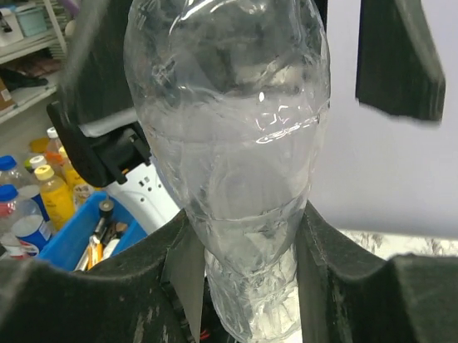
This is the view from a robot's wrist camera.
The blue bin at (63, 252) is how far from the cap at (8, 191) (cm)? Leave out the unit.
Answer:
15.8
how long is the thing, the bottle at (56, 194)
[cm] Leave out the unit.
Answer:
12.7
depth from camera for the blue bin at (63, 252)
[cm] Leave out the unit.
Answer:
65.2
